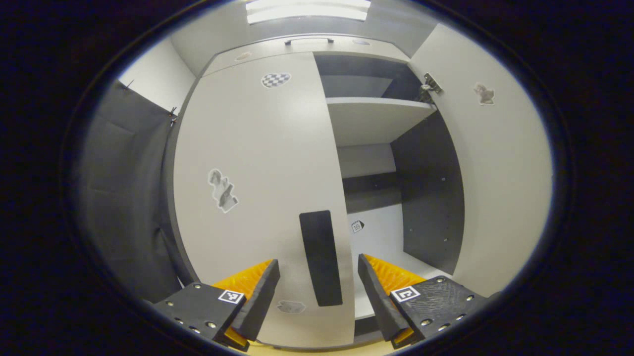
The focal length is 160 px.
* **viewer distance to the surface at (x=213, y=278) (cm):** 16.4
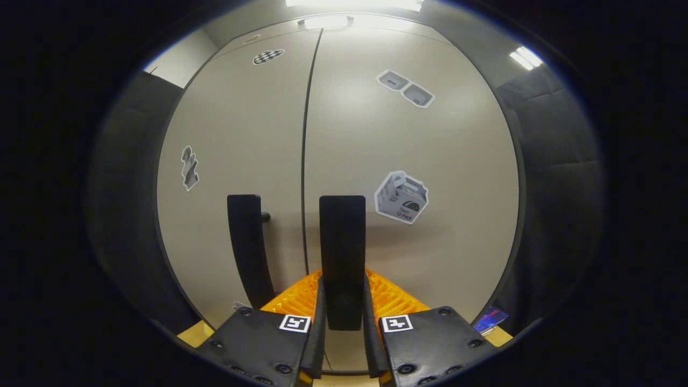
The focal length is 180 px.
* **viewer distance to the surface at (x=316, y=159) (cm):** 14.2
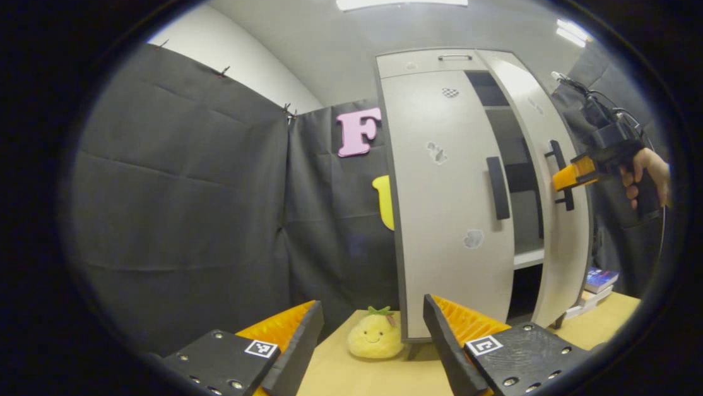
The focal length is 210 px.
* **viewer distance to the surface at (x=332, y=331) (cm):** 95.2
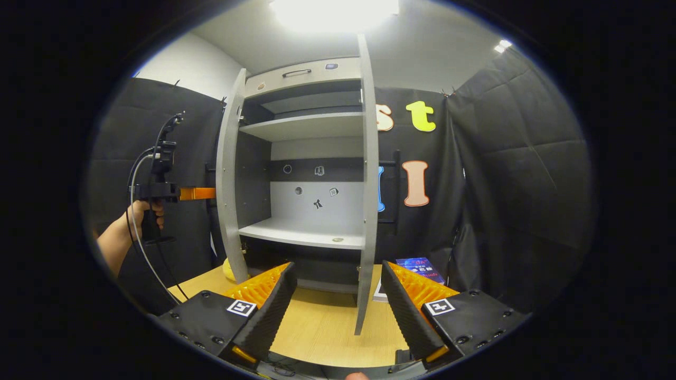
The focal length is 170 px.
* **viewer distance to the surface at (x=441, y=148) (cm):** 80.4
